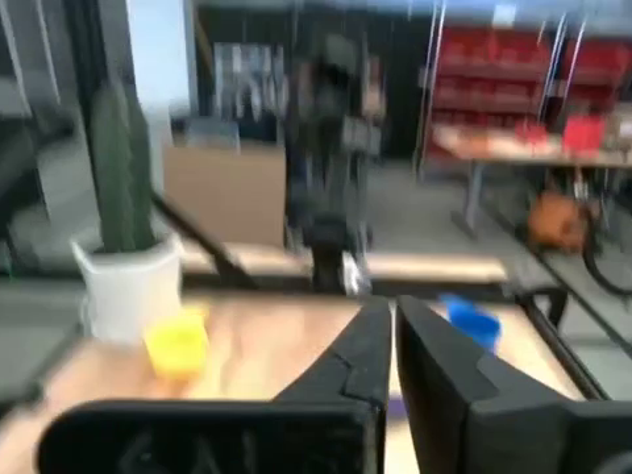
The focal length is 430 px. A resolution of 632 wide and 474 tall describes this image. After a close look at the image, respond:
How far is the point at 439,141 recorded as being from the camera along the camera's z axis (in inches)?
124.13

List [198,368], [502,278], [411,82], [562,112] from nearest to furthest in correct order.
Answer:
[198,368], [502,278], [562,112], [411,82]

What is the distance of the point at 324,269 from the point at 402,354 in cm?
67.8

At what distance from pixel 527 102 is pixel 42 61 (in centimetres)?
393.0

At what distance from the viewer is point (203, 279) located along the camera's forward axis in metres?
0.782

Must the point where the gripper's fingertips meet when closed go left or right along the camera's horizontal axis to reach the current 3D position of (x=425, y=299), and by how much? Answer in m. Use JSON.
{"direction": "right", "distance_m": 0.181}

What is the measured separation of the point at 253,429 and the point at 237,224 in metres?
2.232

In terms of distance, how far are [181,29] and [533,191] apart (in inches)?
125.08

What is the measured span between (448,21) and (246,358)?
12.549 feet

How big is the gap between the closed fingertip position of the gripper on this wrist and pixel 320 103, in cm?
42.3

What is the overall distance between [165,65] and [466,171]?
2860 mm

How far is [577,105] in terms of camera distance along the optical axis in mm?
3620

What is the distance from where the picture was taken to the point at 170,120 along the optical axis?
9.160 feet

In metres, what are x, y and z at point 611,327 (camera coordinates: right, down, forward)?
(1.653, 0.505, 2.233)

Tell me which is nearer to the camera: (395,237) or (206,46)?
(395,237)

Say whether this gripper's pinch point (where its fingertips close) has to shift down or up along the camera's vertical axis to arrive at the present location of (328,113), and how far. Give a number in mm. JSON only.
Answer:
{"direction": "up", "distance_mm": 162}

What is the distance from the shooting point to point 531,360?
0.622 metres

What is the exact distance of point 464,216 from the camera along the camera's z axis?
3.533 meters

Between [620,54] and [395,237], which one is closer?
[395,237]

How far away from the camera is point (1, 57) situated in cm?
273.6

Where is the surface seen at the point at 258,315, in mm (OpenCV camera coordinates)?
(-94, 130, 715)

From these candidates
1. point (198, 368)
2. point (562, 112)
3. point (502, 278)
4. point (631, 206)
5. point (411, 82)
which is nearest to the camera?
point (198, 368)

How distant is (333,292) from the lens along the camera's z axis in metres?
0.772

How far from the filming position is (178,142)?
7.168ft

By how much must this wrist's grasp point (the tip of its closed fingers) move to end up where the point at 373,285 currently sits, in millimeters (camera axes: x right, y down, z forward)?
(88, 70, 677)

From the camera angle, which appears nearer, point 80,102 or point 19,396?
point 19,396

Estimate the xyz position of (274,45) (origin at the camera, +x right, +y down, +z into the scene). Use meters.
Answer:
(-0.337, -1.583, 3.536)
